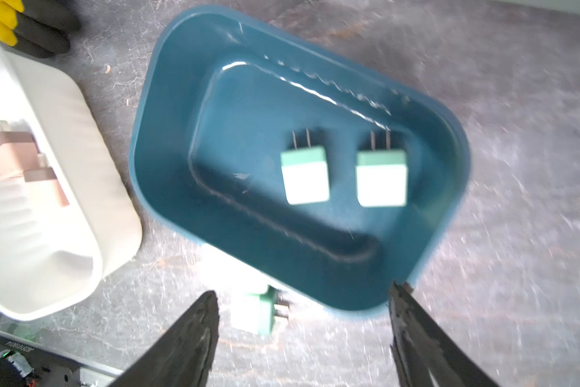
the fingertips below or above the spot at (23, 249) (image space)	below
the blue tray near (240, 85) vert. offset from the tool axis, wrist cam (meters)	up: 0.07
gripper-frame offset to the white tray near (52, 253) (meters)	left: 0.33, down: 0.12, forward: 0.16
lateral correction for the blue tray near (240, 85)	left
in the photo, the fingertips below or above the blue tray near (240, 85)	below
